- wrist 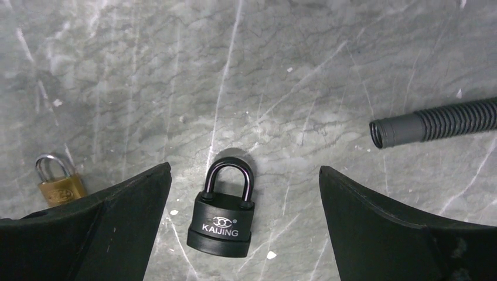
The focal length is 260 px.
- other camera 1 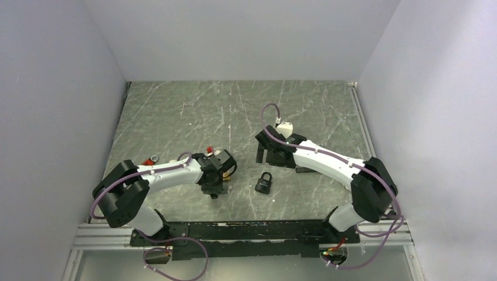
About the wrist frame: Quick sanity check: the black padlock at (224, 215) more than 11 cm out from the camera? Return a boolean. true
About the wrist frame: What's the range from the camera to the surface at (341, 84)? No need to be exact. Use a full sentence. The distance from the camera to the surface at (341, 84) comes out to 20 cm.
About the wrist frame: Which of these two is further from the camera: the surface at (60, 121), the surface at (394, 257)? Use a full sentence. Comparing how far the surface at (60, 121) and the surface at (394, 257) are from the camera, the farther is the surface at (60, 121).
